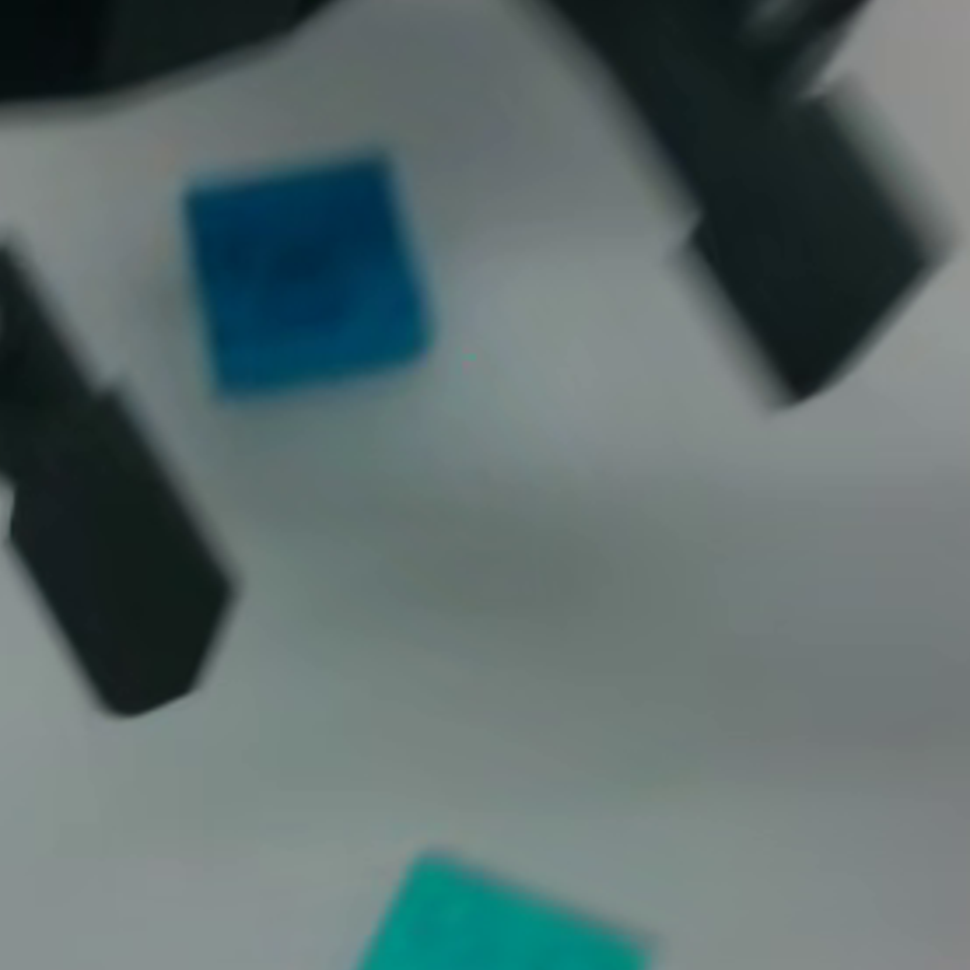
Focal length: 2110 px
width check, the blue block at [309, 285] vs 2 in: is it wider
Reply YES or NO.
NO

